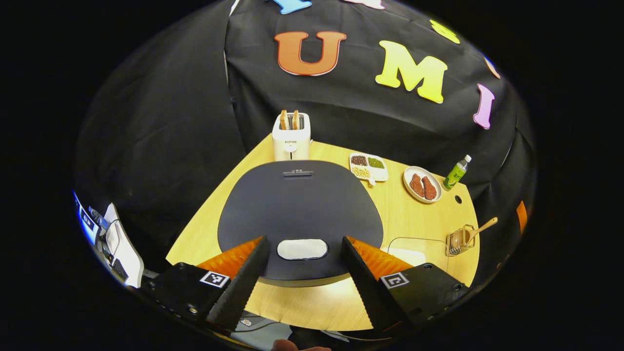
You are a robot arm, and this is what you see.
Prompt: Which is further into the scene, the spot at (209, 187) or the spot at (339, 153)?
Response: The spot at (209, 187)

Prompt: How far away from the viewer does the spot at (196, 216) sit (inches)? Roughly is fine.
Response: Approx. 14 inches

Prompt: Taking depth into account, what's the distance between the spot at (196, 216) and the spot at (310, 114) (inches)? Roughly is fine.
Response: Approx. 26 inches

